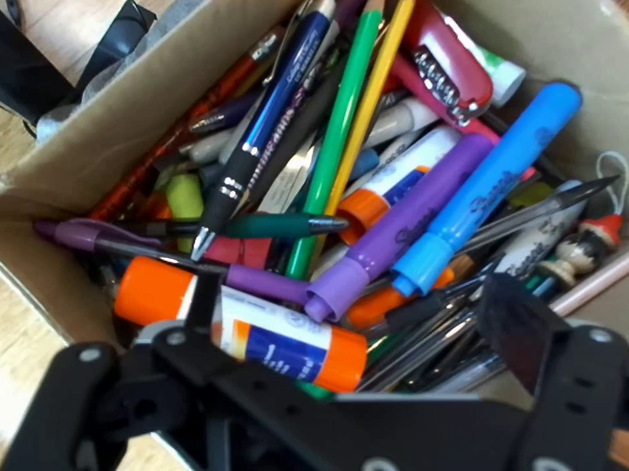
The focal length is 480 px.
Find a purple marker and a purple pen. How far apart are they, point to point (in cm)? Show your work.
Purple marker: pixel (405, 221), depth ≈ 20.7 cm
Purple pen: pixel (167, 258), depth ≈ 20.8 cm
Difference in the image plane ≈ 10.4 cm
Depth difference = 20.8 − 20.7 = 0.1 cm
Total distance = √(difference in the image plane² + depth difference²) = √(10.4² + 0.1²) = 10.4 cm
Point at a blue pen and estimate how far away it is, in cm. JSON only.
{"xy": [262, 124], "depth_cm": 20.6}
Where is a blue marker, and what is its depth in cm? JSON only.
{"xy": [488, 188], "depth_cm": 20.7}
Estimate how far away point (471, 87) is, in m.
0.214
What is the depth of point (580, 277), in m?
0.228
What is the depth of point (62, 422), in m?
0.087
